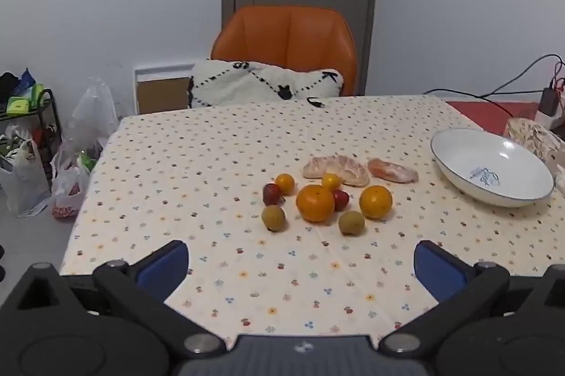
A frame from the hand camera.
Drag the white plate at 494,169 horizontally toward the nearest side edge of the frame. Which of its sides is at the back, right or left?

Left

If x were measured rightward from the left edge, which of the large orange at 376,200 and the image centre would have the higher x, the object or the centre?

The object

